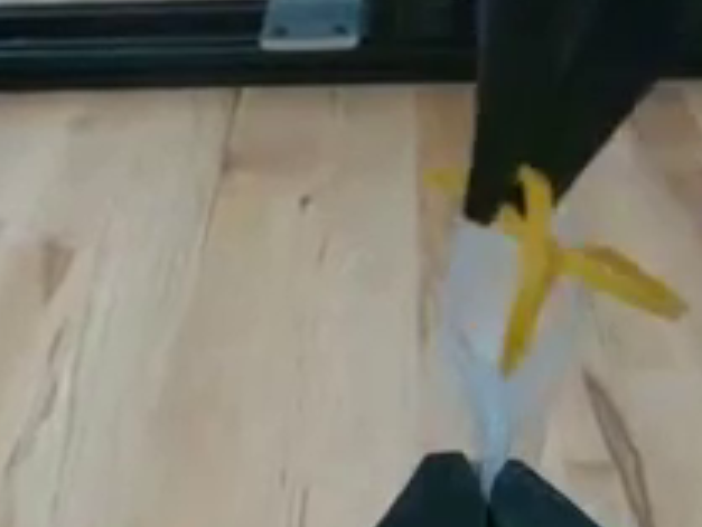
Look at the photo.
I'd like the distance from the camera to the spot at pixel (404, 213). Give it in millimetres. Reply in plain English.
The distance from the camera to the spot at pixel (404, 213) is 464 millimetres.
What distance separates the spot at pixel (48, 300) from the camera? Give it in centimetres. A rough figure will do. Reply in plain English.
The spot at pixel (48, 300) has a depth from the camera of 43 centimetres.
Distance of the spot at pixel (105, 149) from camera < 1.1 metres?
yes
